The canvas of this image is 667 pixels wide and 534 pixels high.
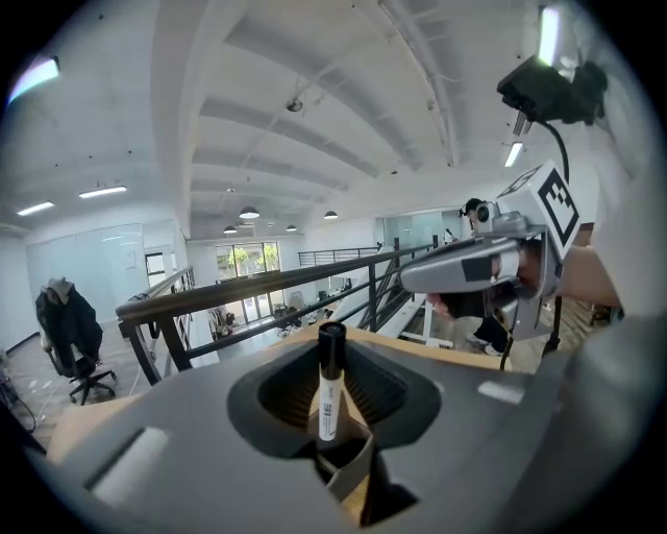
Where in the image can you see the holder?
[351, 472]

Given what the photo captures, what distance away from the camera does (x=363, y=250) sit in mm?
5628

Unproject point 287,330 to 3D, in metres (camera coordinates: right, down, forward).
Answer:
(-1.562, 2.212, 5.171)

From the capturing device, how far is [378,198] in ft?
15.74

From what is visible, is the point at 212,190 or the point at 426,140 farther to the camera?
the point at 212,190

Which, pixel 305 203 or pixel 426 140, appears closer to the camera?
pixel 426 140

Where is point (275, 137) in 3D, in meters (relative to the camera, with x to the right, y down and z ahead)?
(-1.116, -2.595, 2.501)

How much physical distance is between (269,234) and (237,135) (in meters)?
4.08

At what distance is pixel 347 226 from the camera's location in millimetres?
5711

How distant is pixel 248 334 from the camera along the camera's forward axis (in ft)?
2.14

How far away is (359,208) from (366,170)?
1345 millimetres

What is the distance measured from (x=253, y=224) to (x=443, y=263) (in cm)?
653.4

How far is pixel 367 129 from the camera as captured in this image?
2.55m

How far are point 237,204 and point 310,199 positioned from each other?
2.65 metres

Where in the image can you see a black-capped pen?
[330, 387]

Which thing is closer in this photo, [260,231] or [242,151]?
[242,151]

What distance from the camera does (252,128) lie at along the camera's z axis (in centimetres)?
213.3

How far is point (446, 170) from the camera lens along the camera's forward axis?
3.44 metres

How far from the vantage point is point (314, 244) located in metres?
6.72
